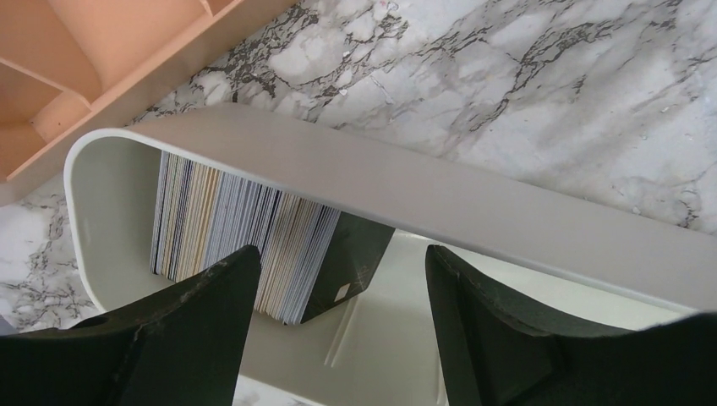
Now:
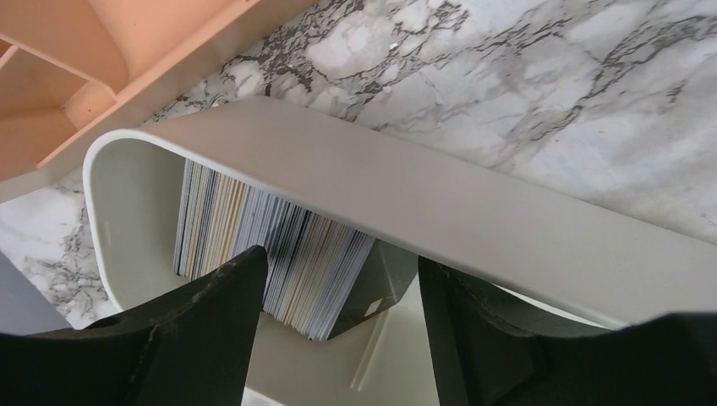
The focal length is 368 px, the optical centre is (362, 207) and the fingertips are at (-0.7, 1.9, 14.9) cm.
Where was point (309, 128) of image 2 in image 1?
[276, 127]
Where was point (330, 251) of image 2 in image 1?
[298, 236]
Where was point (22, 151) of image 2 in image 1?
out of view
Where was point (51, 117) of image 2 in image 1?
[20, 131]
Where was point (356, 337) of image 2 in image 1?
[328, 321]
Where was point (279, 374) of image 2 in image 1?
[256, 354]
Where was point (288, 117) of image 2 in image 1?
[256, 118]
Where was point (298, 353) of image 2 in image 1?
[273, 336]
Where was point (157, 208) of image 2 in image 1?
[134, 208]
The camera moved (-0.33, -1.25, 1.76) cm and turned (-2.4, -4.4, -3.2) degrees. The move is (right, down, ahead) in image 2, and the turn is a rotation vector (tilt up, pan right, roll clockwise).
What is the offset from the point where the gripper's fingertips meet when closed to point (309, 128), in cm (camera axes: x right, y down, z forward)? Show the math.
Match in image 1: (276, 127)
Lens distortion: small
Without the rotation = (276, 127) rotated by (2.4, 4.4, 3.2) degrees = (310, 108)
Disparity in y = 108 - 128 = -20 px
Pixels from centre = 108 - 207 = -99 px
Depth = (focal length · move down - pixels from centre · move ahead) / disparity = (368 · (-1.25) - (-99) · 1.76) / (-20) = (-460 - (-174.24)) / (-20) = -285.76 / (-20) = 14.3 cm
Right of the camera = (x - centre x) · depth / focal length = (309 - 362) · 14.3 / 368 = -2.1 cm
Down from the camera = (y - centre y) · depth / focal length = (128 - 207) · 14.3 / 368 = -3.1 cm
Offset = (right, down, depth) - fingertips = (-2.1, -3.1, 14.3) - (-0.7, 1.9, 14.9) = (-1.4, -5.0, -0.6) cm
Between the fingers? no
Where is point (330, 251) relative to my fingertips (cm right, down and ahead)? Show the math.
Match in image 1: (298, 236)
Lens distortion: small
Without the rotation = (298, 236) rotated by (2.4, 4.4, 3.2) degrees = (326, 218)
Disparity in y = 218 - 251 = -33 px
Pixels from centre = 218 - 207 = 11 px
Depth = (focal length · move down - pixels from centre · move ahead) / disparity = (368 · (-1.25) - 11 · 1.76) / (-33) = (-460 - 19.36) / (-33) = -479.36 / (-33) = 14.5 cm
Right of the camera = (x - centre x) · depth / focal length = (330 - 362) · 14.5 / 368 = -1.3 cm
Down from the camera = (y - centre y) · depth / focal length = (251 - 207) · 14.5 / 368 = 1.7 cm
Offset = (right, down, depth) - fingertips = (-1.3, 1.7, 14.5) - (-0.7, 1.9, 14.9) = (-0.6, -0.2, -0.4) cm
Between the fingers? yes
